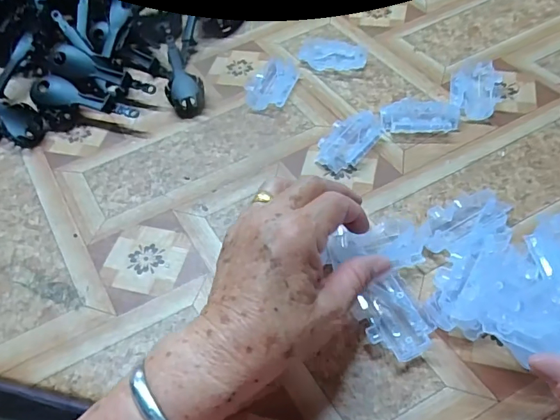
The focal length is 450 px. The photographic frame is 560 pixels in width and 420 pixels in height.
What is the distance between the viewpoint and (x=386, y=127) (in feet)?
1.32

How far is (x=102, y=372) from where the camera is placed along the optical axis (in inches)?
12.25

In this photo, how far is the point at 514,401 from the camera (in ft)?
0.90

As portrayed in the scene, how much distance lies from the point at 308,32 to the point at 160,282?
12.89 inches

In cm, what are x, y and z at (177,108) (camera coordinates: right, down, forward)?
(-10.0, -9.9, 44.2)

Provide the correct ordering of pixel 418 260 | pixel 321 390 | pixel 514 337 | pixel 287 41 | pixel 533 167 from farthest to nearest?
pixel 287 41 > pixel 533 167 > pixel 418 260 > pixel 321 390 > pixel 514 337

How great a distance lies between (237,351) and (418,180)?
0.23 m

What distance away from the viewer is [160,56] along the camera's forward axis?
1.634ft

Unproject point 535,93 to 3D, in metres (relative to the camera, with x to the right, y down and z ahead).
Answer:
(0.240, -0.109, 0.424)

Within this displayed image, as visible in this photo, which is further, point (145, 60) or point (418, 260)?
point (145, 60)

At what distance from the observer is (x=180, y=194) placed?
39.2 cm

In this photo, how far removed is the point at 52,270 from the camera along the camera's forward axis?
1.181 feet

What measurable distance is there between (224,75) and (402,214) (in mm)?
243

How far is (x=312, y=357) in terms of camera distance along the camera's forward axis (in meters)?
0.30

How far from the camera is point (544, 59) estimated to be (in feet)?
1.48

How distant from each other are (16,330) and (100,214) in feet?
0.35

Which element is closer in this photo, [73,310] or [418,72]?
[73,310]

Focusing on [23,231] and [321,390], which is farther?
[23,231]

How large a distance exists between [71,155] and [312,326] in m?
0.31

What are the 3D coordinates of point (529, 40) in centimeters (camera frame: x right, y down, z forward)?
(25.9, -17.6, 46.8)

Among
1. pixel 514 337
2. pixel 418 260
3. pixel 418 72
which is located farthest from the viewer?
pixel 418 72

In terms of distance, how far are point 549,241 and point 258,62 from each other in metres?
0.33

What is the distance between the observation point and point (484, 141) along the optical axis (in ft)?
1.30
